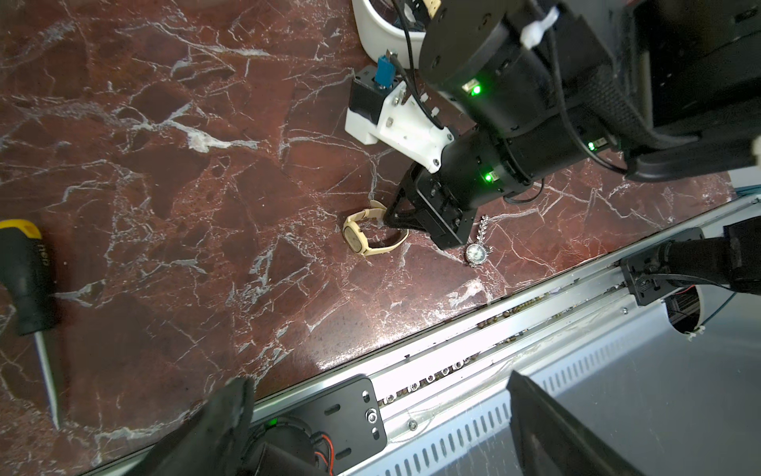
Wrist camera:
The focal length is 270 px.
Is the watch at (362,235) less than 20 in from the gripper's fingertips? Yes
